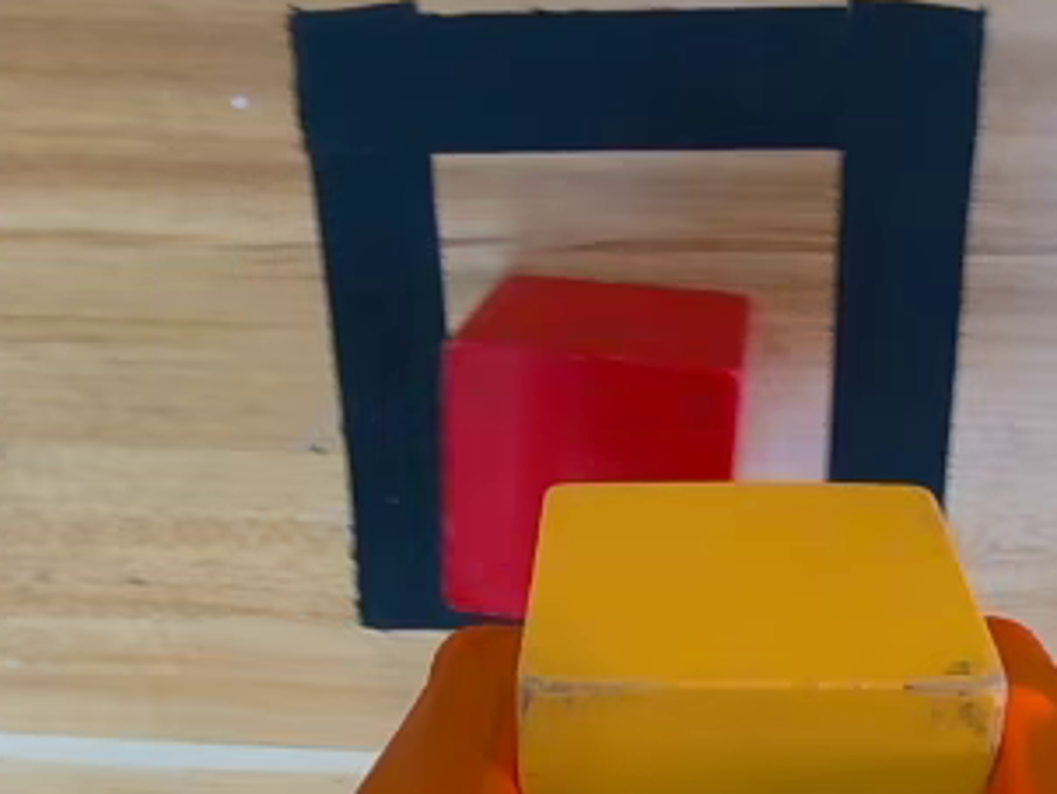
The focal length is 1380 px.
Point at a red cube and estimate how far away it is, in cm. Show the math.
Position in the image: (582, 379)
Edges: (443, 438), (733, 464)
Span in pixels = √((733 − 443)² + (464 − 438)²) = 291 px
Real span ≈ 3.9 cm
Distance from the camera = focal length × real span ÷ span in pixels = 1380 × 3.9 ÷ 291 = 18.5 cm
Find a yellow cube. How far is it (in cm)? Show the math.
Position in the image: (761, 701)
Edges: (519, 746), (995, 746)
Span in pixels = 995 − 519 = 476 px
Real span ≈ 4.1 cm
Distance from the camera = focal length × real span ÷ span in pixels = 1380 × 4.1 ÷ 476 = 11.9 cm
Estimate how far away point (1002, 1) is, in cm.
19.3
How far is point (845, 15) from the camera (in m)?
0.196
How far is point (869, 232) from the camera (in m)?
0.209
